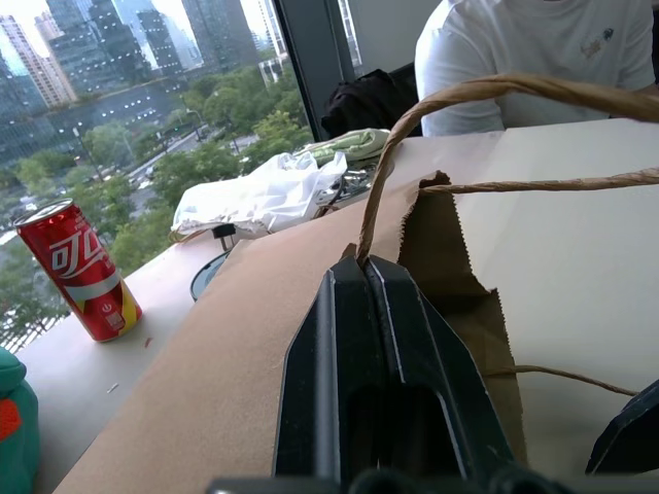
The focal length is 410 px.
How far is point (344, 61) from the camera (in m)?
1.001
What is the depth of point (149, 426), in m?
0.140
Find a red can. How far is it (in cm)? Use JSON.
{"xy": [60, 237], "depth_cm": 39.5}
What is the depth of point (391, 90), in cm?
92.5
